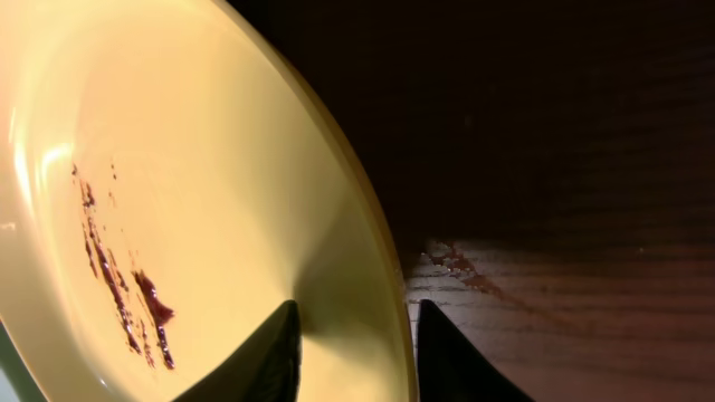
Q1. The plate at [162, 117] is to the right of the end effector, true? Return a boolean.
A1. False

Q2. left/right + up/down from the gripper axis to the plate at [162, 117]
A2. Left by 57 millimetres; up by 49 millimetres

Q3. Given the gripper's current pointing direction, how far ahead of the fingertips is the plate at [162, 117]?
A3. Roughly 36 millimetres

